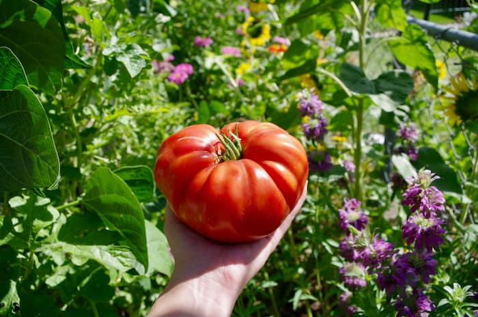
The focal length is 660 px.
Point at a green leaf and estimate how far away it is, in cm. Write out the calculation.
Pixel: (118, 210)
Endpoints: (95, 173), (147, 267)
Size in pixels = sqrt((147 - 95)^2 + (267 - 173)^2) = 107 px
Actual size ≈ 9.8 cm
Distance from the camera = focal length * actual size / size in pixels = 660 * 9.8 / 107 = 60.4 cm
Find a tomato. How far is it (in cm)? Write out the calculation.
Pixel: (232, 178)
Endpoints: (154, 177), (306, 178)
Size in pixels = sqrt((306 - 154)^2 + (178 - 177)^2) = 152 px
Actual size ≈ 13.5 cm
Distance from the camera = focal length * actual size / size in pixels = 660 * 13.5 / 152 = 58.6 cm
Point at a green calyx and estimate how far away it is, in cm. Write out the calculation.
Pixel: (230, 146)
Endpoints: (227, 130), (232, 159)
Size in pixels = sqrt((232 - 227)^2 + (159 - 130)^2) = 29 px
Actual size ≈ 2.7 cm
Distance from the camera = focal length * actual size / size in pixels = 660 * 2.7 / 29 = 61.4 cm
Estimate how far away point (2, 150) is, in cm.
49.3
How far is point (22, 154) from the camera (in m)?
0.490
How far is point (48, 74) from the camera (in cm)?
58.6
